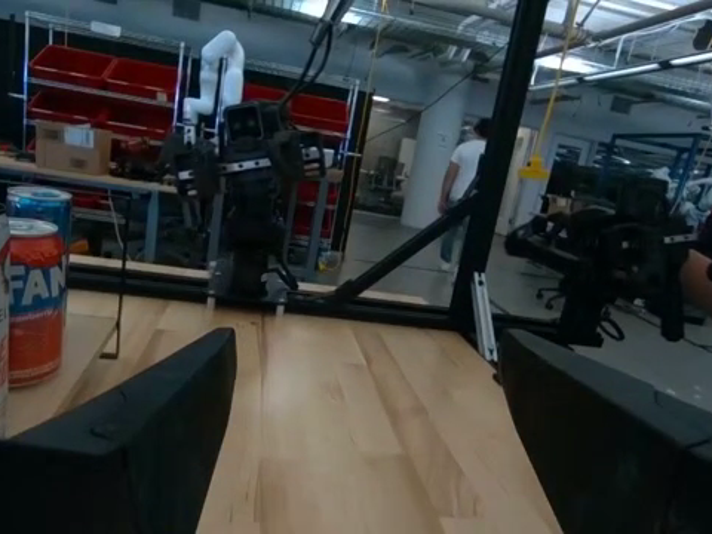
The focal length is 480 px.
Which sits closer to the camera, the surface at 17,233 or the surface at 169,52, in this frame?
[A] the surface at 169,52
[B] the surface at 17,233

B

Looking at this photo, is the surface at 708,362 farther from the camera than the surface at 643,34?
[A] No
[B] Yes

A

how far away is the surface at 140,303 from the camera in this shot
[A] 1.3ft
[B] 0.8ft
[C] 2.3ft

C

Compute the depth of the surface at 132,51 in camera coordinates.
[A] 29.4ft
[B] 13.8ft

B

